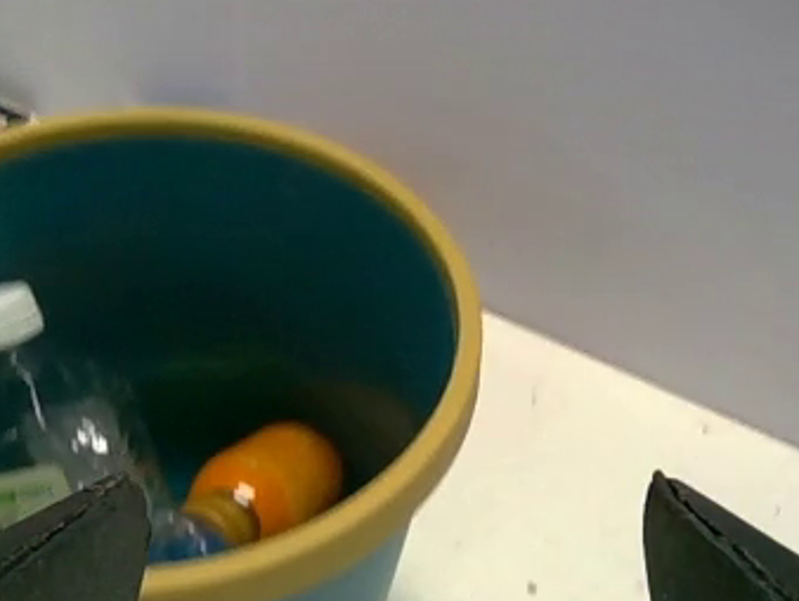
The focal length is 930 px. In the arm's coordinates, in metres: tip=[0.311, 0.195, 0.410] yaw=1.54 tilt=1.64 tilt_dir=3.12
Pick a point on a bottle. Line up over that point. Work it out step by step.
Bottle: pixel (41, 427)
Where the gripper would land: below the picture
Error right in the picture ≈ -0.143 m
Error up in the picture ≈ 0.173 m
Picture right, in the arm's axes = (cos(yaw), sin(yaw)) = (cos(1.54), sin(1.54)) = (0.031, 1.000)
Picture up, in the arm's axes = (-sin(yaw), cos(yaw)) = (-1.000, 0.031)
Move = error right × picture right + error up × picture up = -0.143 × (0.031, 1.000) + 0.173 × (-1.000, 0.031) = (-0.177, -0.138) m
New position = tip + move = (0.311, 0.195) + (-0.177, -0.138) = (0.134, 0.057) m
Length of the move = √((-0.177)² + (-0.138)²) = 0.224 m
Lined up to begin with (within 0.02 m)? 0.224 ≥ 0.02, so no
